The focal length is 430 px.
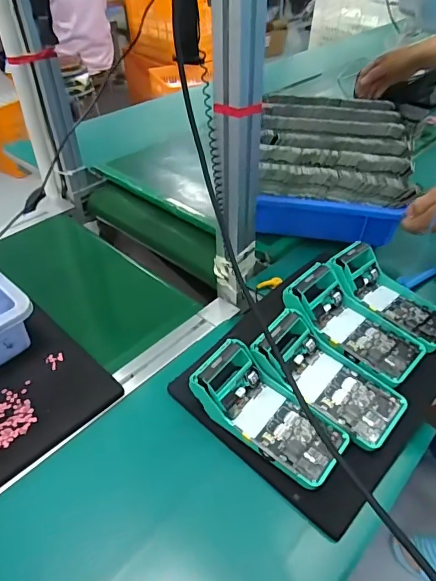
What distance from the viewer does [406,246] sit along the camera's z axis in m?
0.72

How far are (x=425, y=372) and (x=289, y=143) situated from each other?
447 mm

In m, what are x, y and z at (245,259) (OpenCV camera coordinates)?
(0.039, -0.045, 0.619)

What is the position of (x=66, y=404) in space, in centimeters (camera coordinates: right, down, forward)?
(-18.2, 13.7, 51.0)

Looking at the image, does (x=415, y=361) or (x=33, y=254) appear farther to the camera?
(x=33, y=254)

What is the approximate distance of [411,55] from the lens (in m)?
0.81

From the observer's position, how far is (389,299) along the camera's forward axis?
1.931ft

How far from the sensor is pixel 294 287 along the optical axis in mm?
534

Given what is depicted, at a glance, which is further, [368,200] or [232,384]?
[368,200]

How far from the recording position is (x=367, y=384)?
0.49 m

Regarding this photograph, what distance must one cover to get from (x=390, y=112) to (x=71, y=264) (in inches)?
28.95

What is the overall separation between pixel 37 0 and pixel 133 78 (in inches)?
82.82

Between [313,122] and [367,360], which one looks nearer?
[367,360]

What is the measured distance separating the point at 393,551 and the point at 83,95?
2120 millimetres

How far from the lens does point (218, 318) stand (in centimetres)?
63.4

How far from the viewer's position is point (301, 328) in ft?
1.72

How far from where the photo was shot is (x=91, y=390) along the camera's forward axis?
524 millimetres

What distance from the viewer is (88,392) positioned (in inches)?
20.58

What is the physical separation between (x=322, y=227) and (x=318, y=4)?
198.9 centimetres

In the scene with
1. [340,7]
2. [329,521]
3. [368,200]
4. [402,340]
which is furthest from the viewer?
[340,7]

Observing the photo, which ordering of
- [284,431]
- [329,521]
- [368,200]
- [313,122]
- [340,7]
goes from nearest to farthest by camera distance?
1. [329,521]
2. [284,431]
3. [368,200]
4. [313,122]
5. [340,7]

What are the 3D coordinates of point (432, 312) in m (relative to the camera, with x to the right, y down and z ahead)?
(0.284, 0.029, 0.564)

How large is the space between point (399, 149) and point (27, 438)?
68.6 cm
